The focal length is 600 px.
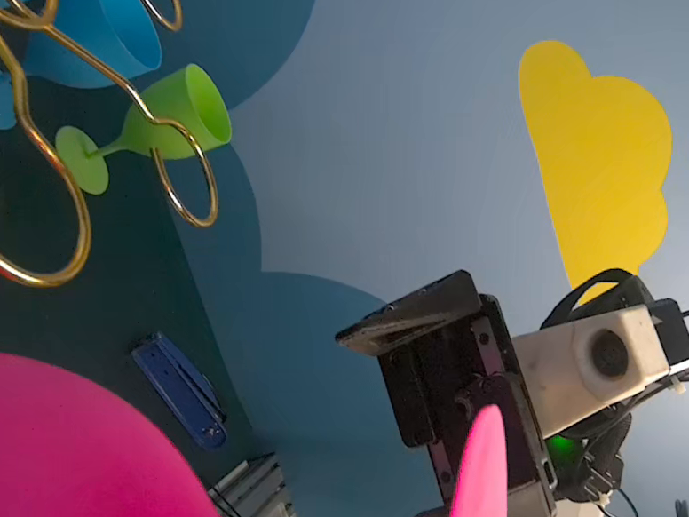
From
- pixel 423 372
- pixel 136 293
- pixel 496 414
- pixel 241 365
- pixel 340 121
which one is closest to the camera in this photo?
pixel 496 414

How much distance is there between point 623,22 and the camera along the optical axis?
74.4 cm

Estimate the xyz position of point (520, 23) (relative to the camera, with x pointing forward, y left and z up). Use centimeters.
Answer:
(78.2, -23.6, 28.3)

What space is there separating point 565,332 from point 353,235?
61.2 centimetres

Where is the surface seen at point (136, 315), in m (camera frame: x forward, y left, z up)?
(0.730, 0.232, -0.066)

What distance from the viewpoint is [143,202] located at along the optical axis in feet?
2.68

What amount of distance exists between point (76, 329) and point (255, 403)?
1.139 feet

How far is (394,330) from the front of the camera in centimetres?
26.2

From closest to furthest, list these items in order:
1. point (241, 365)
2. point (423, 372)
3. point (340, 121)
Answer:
point (423, 372) → point (340, 121) → point (241, 365)

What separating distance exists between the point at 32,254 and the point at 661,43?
75.0 cm

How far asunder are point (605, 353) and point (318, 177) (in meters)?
0.67

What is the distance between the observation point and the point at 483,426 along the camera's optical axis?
114mm

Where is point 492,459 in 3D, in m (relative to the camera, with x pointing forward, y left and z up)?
(0.120, -0.032, -0.040)

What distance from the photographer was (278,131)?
889 mm

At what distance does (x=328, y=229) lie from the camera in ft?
2.88

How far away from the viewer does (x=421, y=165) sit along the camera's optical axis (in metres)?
0.83

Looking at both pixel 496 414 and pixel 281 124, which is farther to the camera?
pixel 281 124

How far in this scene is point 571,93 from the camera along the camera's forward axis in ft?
2.52

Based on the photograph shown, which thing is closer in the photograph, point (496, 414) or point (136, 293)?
point (496, 414)

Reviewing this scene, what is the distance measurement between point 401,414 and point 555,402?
7.6 cm

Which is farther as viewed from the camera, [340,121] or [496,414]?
[340,121]

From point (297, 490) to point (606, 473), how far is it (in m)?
0.62

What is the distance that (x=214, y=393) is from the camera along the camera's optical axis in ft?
2.53
